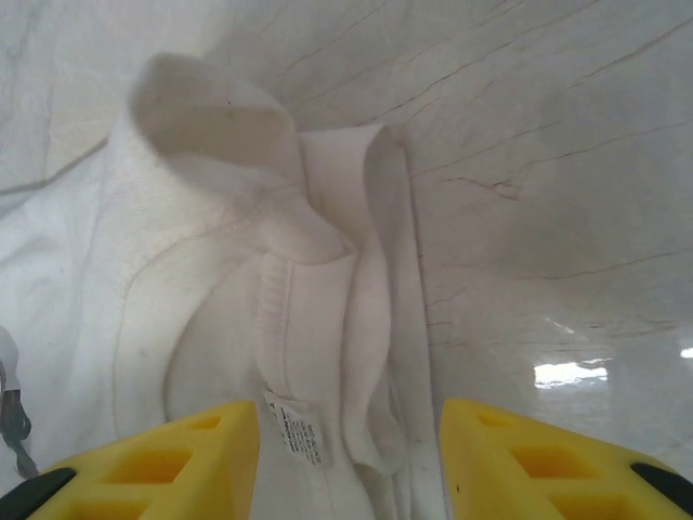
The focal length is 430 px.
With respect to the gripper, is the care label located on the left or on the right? left
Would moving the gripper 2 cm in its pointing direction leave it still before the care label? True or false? true
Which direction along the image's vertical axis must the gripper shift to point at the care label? down
